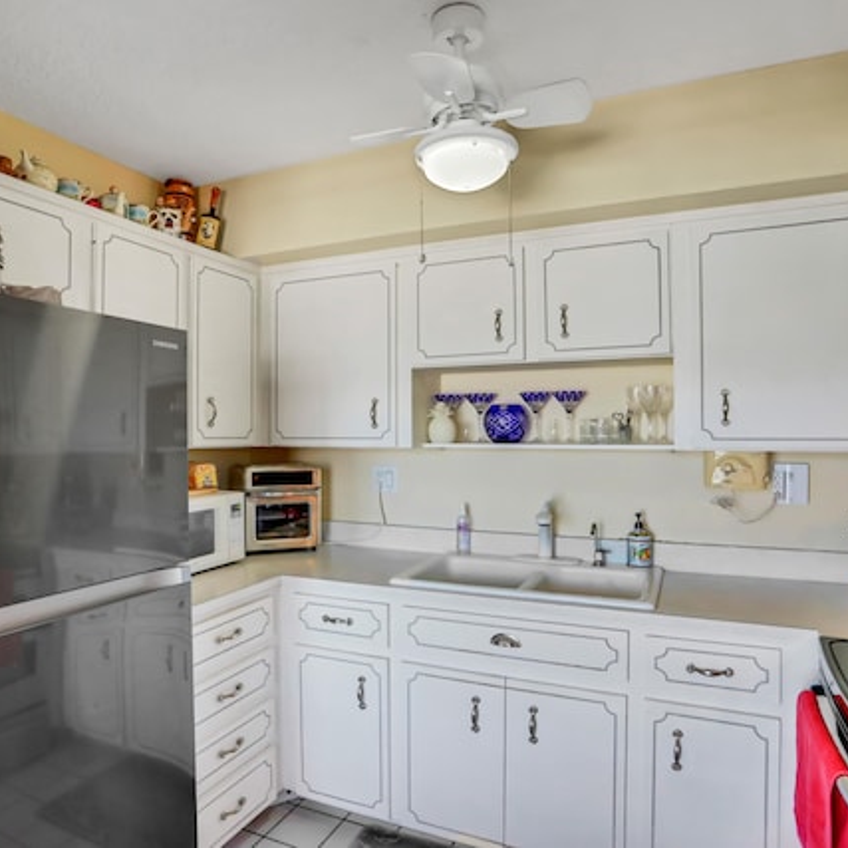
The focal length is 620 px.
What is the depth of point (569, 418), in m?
2.41
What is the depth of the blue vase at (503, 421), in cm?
243.6
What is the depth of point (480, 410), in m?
2.56
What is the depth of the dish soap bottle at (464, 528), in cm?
257.2
